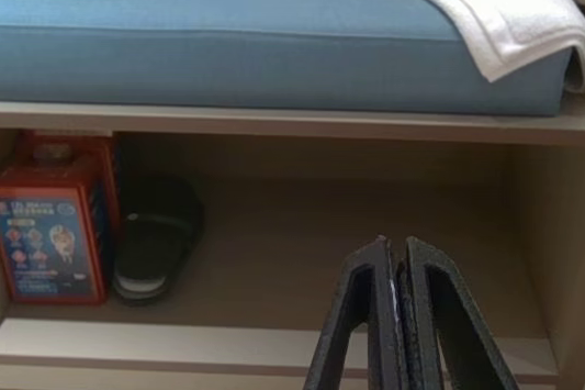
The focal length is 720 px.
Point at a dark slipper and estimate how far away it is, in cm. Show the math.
Position in the image: (162, 209)
Endpoints: (123, 237), (194, 244)
Size in the image = sqrt((194 - 123)**2 + (244 - 237)**2) = 71 px
Physical size ~ 10.6 cm
Distance = focal length * physical size / size in the image = 720 * 10.6 / 71 = 107.5 cm
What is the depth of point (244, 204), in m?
1.251
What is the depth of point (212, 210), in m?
1.237
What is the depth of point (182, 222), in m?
1.107
